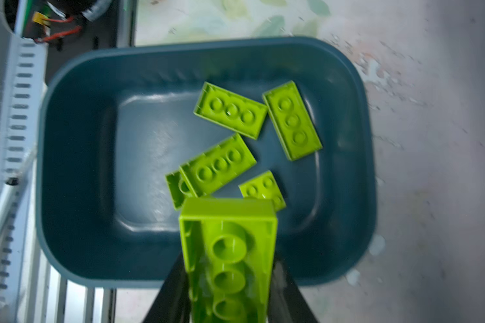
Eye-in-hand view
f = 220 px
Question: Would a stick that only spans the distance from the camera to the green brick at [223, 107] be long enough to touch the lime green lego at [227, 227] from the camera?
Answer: yes

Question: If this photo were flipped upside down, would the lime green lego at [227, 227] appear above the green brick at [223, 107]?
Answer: yes

